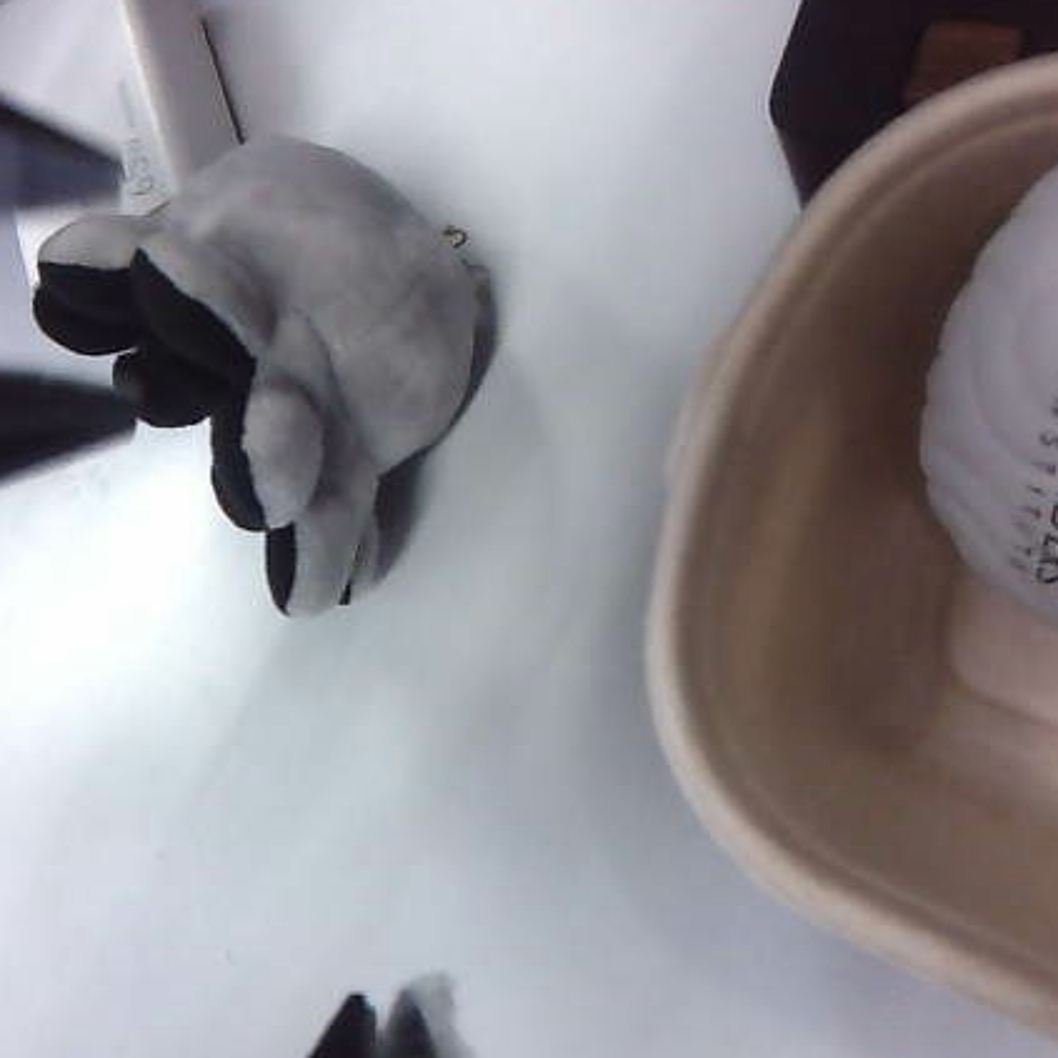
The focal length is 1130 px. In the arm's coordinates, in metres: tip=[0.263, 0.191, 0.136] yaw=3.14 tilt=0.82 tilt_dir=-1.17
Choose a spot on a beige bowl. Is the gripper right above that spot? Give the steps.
Beige bowl: pixel (1006, 801)
Spot straight below the gripper: (693, 894)
Gap right in the picture ≈ 0.050 m
Gap up in the picture ≈ 0.017 m
Picture right, in the arm's axes = (cos(yaw), sin(yaw)) = (cos(3.14), sin(3.14)) = (-1.000, 0.002)
Picture up, in the arm's axes = (-sin(yaw), cos(yaw)) = (-0.002, -1.000)
Move = gap right * picture right + gap up * picture up = 0.050 * (-1.000, 0.002) + 0.017 * (-0.002, -1.000) = (-0.050, -0.017) m
New position = tip + move = (0.263, 0.191) + (-0.050, -0.017) = (0.213, 0.174) m
Distance to move = sqrt((-0.050)^2 + (-0.017)^2) = 0.053 m
Lined up (within 0.02 m)? 0.053 >= 0.02, so no
